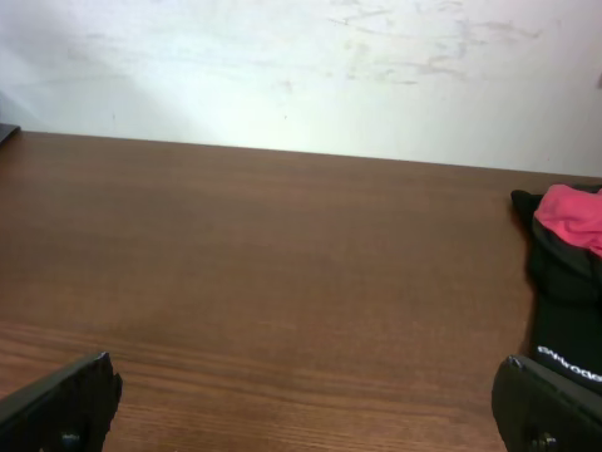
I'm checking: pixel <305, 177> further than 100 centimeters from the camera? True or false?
false

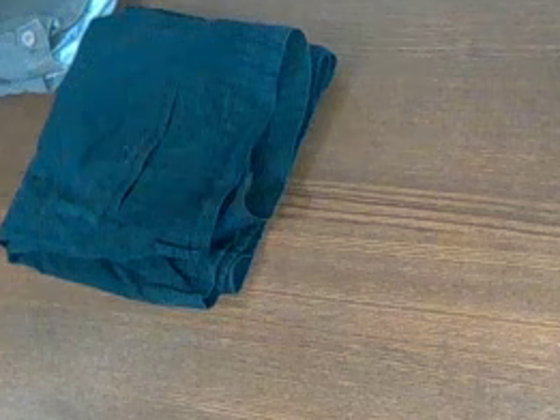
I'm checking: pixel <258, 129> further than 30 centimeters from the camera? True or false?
true

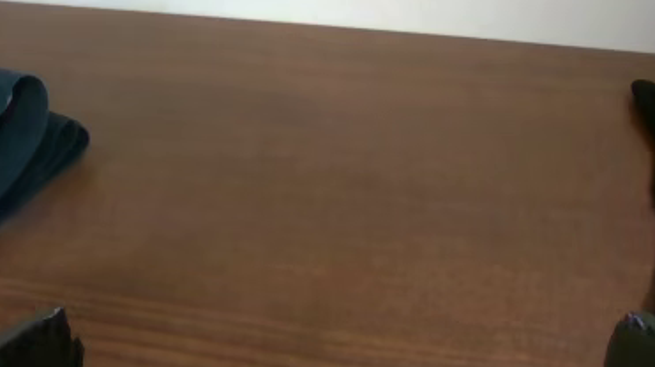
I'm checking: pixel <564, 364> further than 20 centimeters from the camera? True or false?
true

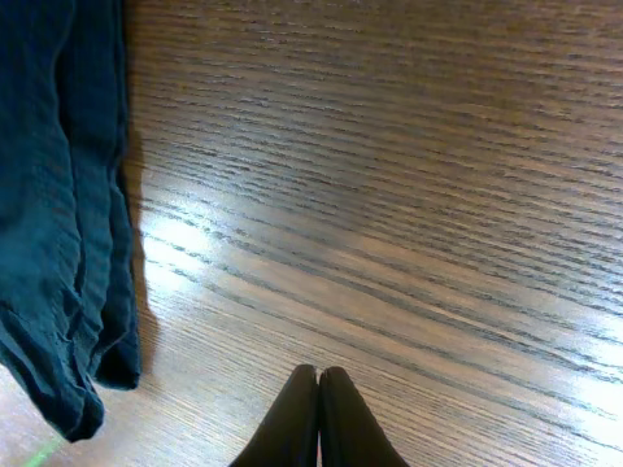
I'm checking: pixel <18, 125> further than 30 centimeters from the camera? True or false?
false

